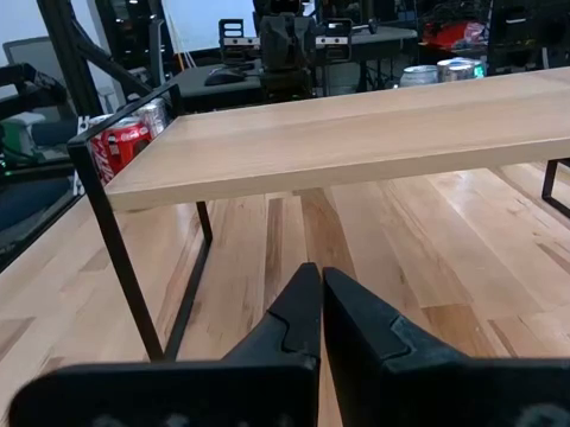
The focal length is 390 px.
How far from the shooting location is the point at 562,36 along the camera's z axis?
2140mm

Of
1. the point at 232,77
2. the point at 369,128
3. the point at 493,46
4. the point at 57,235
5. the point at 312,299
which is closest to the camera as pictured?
the point at 312,299

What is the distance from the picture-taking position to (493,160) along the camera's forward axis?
21.3cm

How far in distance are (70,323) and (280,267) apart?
0.672ft

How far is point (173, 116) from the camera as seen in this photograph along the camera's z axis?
0.709 meters

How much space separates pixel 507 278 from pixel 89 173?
337 mm

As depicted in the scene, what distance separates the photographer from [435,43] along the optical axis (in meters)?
2.643

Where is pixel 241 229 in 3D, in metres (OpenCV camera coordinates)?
(-0.053, 0.020, 0.479)

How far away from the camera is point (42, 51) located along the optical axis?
2.837 m

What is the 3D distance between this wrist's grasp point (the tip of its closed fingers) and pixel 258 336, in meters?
0.047

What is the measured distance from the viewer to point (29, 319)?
1.222ft

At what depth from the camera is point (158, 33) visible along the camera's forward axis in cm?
286.8

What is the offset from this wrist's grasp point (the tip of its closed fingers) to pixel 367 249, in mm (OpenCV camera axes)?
(74, 20, 293)

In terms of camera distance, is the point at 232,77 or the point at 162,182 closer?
the point at 162,182

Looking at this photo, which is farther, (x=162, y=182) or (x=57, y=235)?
(x=57, y=235)

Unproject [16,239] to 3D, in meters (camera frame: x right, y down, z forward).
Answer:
(-0.377, 0.036, 0.542)

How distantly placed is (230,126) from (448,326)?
240 mm

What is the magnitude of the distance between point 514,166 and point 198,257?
444mm

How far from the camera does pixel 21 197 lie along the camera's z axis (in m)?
0.808

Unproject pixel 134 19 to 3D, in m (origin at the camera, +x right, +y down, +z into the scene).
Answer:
(-1.297, -1.677, 3.319)

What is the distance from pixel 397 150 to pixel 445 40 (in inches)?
112.08

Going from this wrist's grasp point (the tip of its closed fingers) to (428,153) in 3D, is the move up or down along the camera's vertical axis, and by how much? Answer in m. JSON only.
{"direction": "up", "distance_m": 0.052}

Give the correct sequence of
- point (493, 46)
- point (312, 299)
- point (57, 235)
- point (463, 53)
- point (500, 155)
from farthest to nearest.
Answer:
point (463, 53) → point (493, 46) → point (57, 235) → point (500, 155) → point (312, 299)

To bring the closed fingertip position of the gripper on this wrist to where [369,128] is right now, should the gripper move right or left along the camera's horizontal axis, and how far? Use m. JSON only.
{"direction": "right", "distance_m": 0.048}

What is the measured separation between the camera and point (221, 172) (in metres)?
0.231

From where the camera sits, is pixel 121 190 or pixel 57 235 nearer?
pixel 121 190

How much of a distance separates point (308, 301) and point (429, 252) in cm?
33.7
